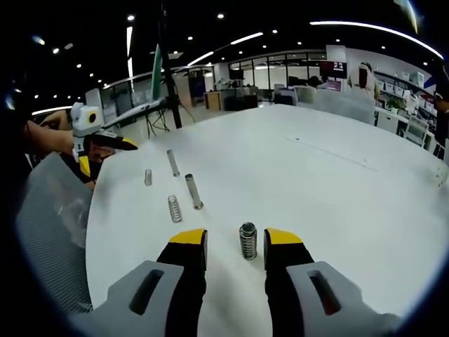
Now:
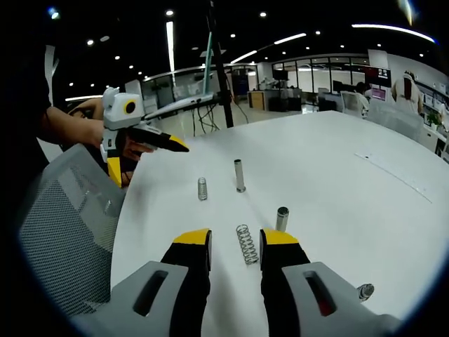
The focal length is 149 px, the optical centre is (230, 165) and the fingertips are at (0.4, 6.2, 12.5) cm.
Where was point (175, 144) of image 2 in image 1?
[127, 144]
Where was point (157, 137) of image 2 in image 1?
[113, 141]
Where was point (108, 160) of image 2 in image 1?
[80, 159]
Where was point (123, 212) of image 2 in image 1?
[92, 210]
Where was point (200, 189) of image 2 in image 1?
[147, 178]
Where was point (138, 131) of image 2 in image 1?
[99, 137]
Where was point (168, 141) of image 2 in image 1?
[121, 142]
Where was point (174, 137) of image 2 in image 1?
[126, 139]
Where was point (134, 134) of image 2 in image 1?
[96, 139]
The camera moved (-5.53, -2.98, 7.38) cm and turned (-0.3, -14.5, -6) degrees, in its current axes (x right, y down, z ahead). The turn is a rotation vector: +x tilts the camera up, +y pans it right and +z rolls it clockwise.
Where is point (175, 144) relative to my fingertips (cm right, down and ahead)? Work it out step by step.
In image 1: (127, 144)
Lens distortion: too large to triangulate
Estimated depth ≈ 28.0 cm
Right of the camera ≈ -11.0 cm
Down from the camera ≈ -4.2 cm
From the fingertips = (right, down, depth) - fingertips = (-11.0, -4.2, 28.0) - (0.4, 6.2, 12.5) = (-11.4, -10.4, 15.5) cm
Between the fingers? no
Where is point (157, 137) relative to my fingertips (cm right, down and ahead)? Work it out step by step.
In image 1: (113, 141)
Lens distortion: too large to triangulate
Estimated depth ≈ 26.8 cm
Right of the camera ≈ -14.6 cm
Down from the camera ≈ -5.5 cm
From the fingertips = (right, down, depth) - fingertips = (-14.6, -5.5, 26.8) - (0.4, 6.2, 12.5) = (-15.0, -11.7, 14.3) cm
Between the fingers? no
